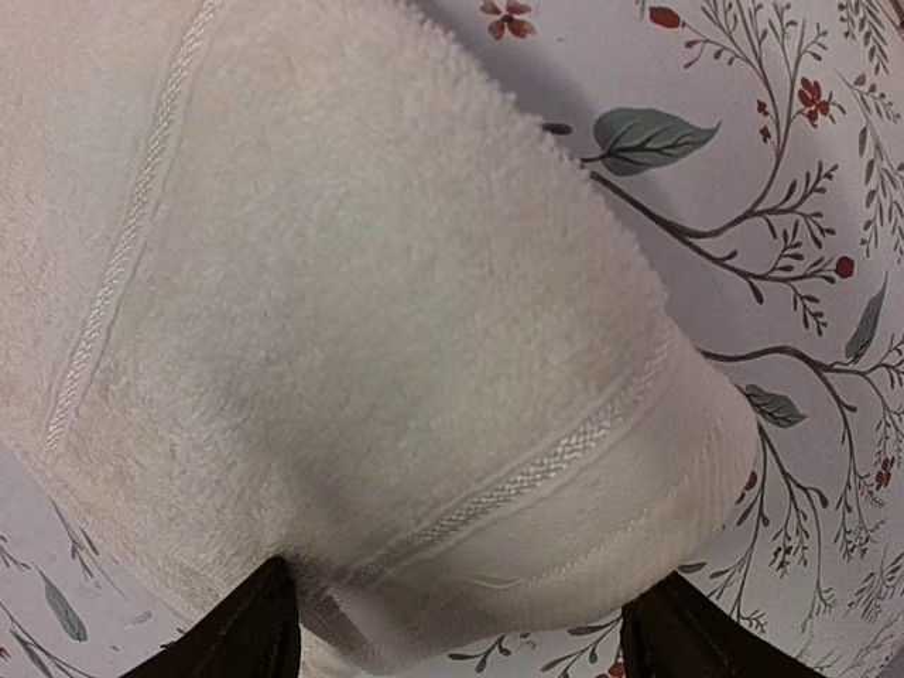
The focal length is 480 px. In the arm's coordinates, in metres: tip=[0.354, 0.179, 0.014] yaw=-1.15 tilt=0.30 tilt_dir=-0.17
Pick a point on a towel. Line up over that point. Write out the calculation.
Towel: pixel (331, 324)
Spot straight below the gripper: (458, 574)
Error right in the image ≈ -0.021 m
Error up in the image ≈ 0.056 m
Image right, in the arm's axes = (cos(yaw), sin(yaw)) = (cos(-1.15), sin(-1.15)) = (0.408, -0.913)
Image up, in the arm's axes = (-sin(yaw), cos(yaw)) = (0.913, 0.408)
Move = error right × image right + error up × image up = -0.021 × (0.408, -0.913) + 0.056 × (0.913, 0.408) = (0.043, 0.042) m
Target = tip + move = (0.354, 0.179) + (0.043, 0.042) = (0.397, 0.221) m
Distance to move = √(0.043² + 0.042²) = 0.060 m
Lined up to begin with (within 0.02 m)? 0.060 ≥ 0.02, so no
